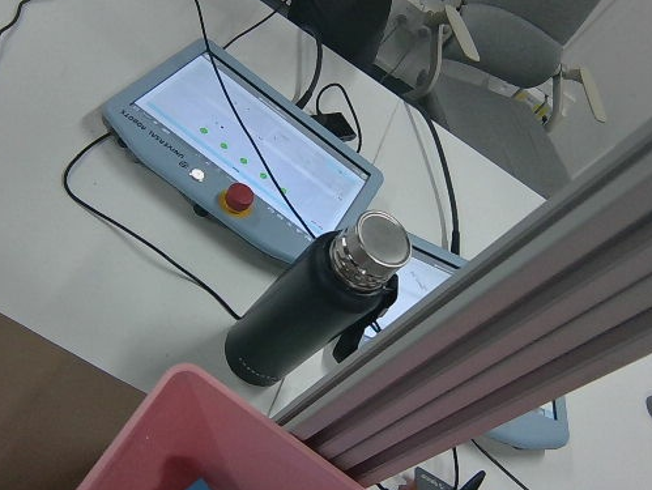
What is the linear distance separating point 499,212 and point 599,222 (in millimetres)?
803

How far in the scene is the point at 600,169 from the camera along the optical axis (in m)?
0.20

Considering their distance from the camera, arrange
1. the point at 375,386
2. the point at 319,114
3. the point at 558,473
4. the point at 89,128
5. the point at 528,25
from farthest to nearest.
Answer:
1. the point at 528,25
2. the point at 319,114
3. the point at 558,473
4. the point at 89,128
5. the point at 375,386

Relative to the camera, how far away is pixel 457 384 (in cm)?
26.1

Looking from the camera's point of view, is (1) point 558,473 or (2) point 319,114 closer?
(1) point 558,473

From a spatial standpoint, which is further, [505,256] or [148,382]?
[148,382]

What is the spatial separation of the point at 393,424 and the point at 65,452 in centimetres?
21.0

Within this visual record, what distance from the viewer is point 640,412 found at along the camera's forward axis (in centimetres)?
85.1

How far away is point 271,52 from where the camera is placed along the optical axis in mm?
905

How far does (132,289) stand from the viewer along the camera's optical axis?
0.58 meters

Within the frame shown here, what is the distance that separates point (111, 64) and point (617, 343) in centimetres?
66.9

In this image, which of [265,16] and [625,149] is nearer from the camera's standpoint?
[625,149]

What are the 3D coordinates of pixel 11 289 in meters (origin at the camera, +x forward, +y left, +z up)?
(0.521, 0.271, -0.038)

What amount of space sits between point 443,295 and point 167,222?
1.458 ft

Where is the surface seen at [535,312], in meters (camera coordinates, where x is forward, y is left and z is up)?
(0.220, -0.076, -0.025)

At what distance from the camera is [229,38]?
870 millimetres

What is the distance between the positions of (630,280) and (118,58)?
68.7 centimetres

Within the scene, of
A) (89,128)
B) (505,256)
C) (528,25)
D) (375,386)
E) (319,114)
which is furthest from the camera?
(528,25)

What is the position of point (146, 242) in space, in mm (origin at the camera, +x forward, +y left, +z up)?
(612, 180, 3)

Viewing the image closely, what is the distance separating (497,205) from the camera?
972mm

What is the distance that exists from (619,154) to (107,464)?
0.26 m

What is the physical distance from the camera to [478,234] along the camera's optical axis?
0.90 metres

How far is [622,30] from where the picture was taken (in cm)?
207.8
